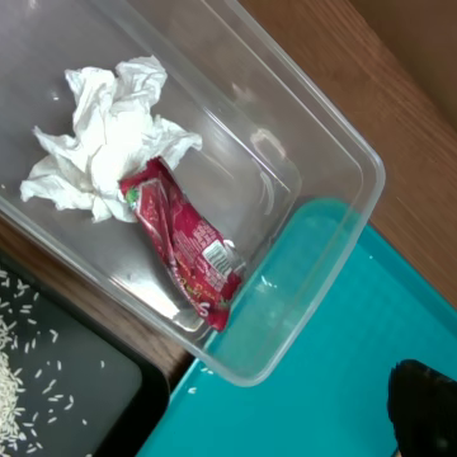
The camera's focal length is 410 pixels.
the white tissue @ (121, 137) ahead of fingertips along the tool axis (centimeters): 20.4
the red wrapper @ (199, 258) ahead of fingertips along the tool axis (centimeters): 20.9
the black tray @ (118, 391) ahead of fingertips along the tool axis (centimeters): 15.9
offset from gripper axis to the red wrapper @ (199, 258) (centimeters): 0.4 to the right, then 9.0 down
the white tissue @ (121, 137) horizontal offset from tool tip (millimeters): 49 to the left
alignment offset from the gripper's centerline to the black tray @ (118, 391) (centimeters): 5.8 to the left, then 17.9 down
